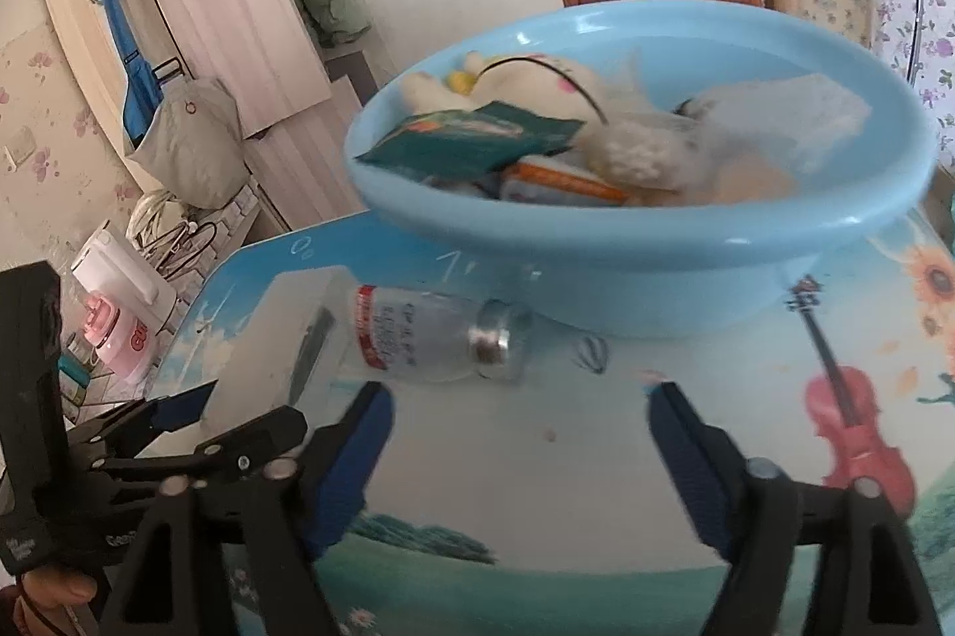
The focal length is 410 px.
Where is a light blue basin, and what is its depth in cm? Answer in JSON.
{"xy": [666, 262], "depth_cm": 7.1}
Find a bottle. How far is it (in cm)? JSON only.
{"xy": [409, 333], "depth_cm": 15.2}
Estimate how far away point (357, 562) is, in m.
0.12
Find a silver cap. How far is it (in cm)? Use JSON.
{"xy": [498, 336], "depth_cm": 13.9}
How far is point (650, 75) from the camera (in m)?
0.23
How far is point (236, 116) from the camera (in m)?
0.71
